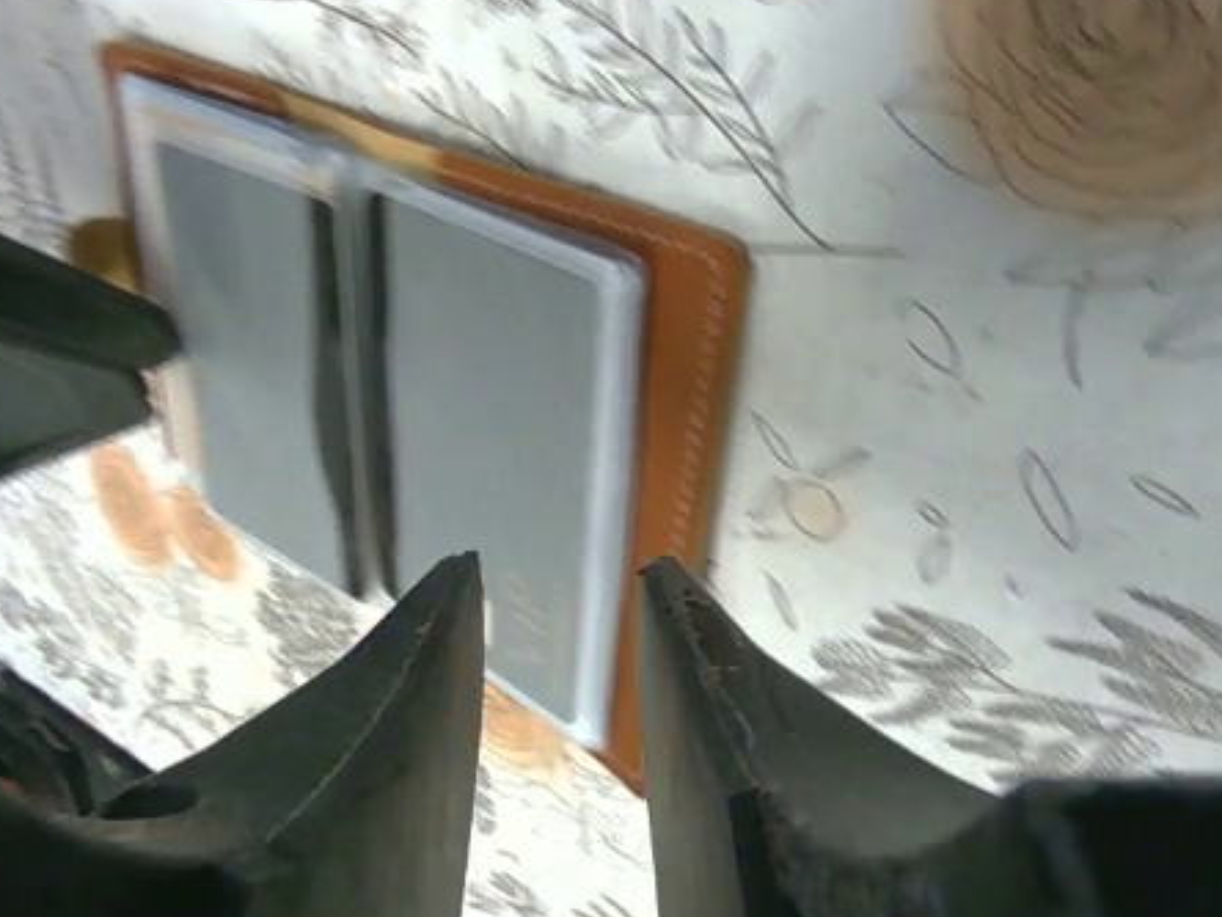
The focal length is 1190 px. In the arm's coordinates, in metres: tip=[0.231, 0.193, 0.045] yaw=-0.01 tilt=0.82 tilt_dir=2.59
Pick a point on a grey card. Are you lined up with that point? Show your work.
Grey card: pixel (507, 301)
Spot straight below the gripper: (748, 463)
Gap right in the image ≈ -0.045 m
Gap up in the image ≈ 0.015 m
Image right, in the arm's axes = (cos(yaw), sin(yaw)) = (cos(-0.01), sin(-0.01)) = (1.000, -0.010)
Image up, in the arm's axes = (-sin(yaw), cos(yaw)) = (0.010, 1.000)
Move = gap right · image right + gap up · image up = -0.045 · (1.000, -0.010) + 0.015 · (0.010, 1.000) = (-0.045, 0.015) m
New position = tip + move = (0.231, 0.193) + (-0.045, 0.015) = (0.186, 0.208) m
Distance to move = √((-0.045)² + 0.015²) = 0.047 m
Lined up (within 0.02 m)? 0.047 ≥ 0.02, so no
